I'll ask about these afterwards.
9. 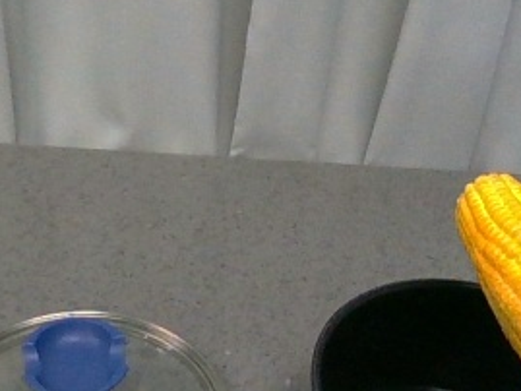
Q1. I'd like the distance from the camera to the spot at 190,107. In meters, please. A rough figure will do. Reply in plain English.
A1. From where the picture was taken, the spot at 190,107 is about 0.69 m away.

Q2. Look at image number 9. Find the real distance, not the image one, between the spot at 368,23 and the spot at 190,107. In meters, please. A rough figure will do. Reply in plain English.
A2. The straight-line distance between the spot at 368,23 and the spot at 190,107 is 0.17 m.

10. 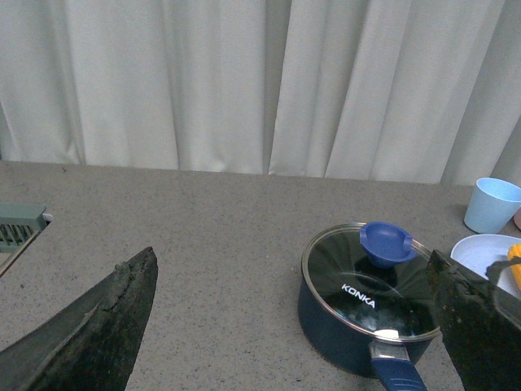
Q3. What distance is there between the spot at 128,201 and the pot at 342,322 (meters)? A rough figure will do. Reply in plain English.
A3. The distance from the spot at 128,201 to the pot at 342,322 is 0.45 m.

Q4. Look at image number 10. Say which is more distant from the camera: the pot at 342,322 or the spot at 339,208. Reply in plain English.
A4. Of the pot at 342,322 and the spot at 339,208, the one sitting further away is the spot at 339,208.

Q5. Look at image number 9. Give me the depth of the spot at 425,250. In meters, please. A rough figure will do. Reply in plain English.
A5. The spot at 425,250 is at a depth of 0.63 m.

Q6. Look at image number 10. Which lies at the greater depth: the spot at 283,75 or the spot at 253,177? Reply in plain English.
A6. Between the spot at 253,177 and the spot at 283,75, the one that lies farther from the camera is the spot at 253,177.

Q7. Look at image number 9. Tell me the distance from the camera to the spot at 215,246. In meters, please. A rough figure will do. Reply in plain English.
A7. The camera's distance to the spot at 215,246 comes out to 0.60 m.

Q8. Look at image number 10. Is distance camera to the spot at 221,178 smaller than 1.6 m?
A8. yes

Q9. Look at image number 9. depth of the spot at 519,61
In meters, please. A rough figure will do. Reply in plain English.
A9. By my estimate, the spot at 519,61 is 0.69 m from the camera.

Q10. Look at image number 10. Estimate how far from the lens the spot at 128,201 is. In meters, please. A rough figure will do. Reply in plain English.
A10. The camera sees the spot at 128,201 at a depth of 0.60 m.

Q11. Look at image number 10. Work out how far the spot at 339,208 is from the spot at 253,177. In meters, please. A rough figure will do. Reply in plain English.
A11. A straight line from the spot at 339,208 to the spot at 253,177 would be 0.20 m long.

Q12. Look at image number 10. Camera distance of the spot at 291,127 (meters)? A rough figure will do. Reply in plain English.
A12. The camera's distance to the spot at 291,127 comes out to 0.64 m.

